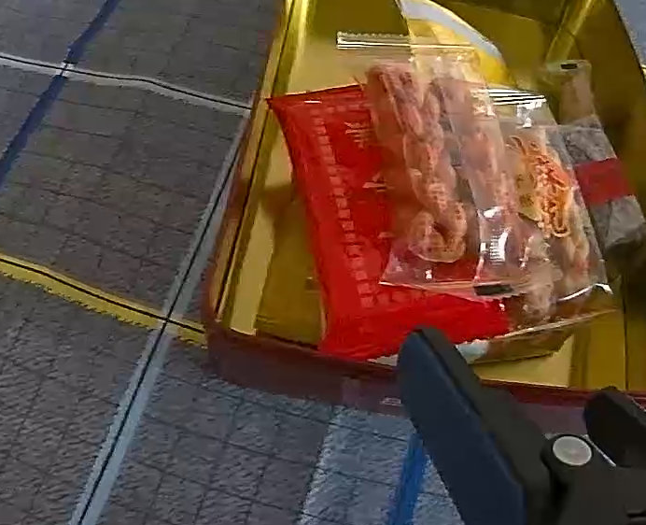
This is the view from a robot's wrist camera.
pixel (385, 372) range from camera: 16.7 cm.
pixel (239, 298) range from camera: 21.5 cm.
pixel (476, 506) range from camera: 8.4 cm.
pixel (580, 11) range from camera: 29.4 cm.
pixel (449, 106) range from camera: 18.5 cm.
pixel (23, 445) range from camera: 18.3 cm.
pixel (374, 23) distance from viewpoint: 29.8 cm.
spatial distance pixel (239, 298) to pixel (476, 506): 14.5 cm.
